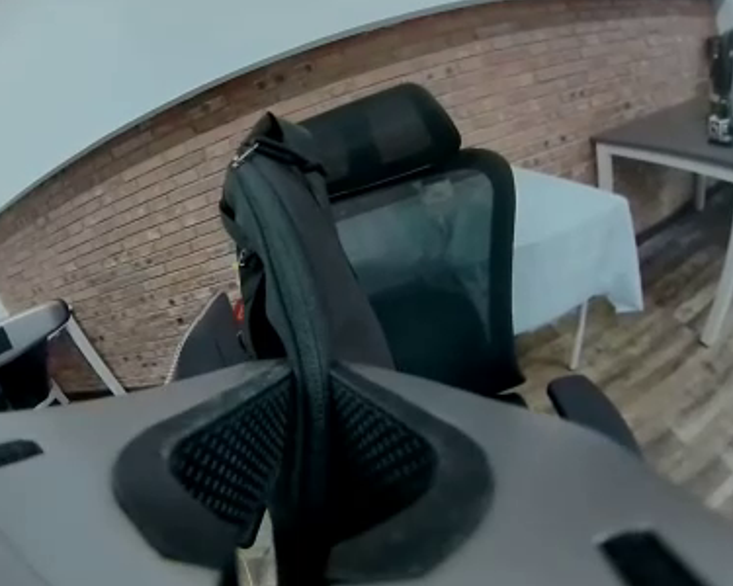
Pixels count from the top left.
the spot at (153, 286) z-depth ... 1215 millimetres.
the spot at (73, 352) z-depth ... 1384 millimetres.
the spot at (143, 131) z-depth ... 848 millimetres.
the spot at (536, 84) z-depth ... 993 millimetres.
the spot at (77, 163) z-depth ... 846 millimetres.
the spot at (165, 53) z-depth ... 625 millimetres.
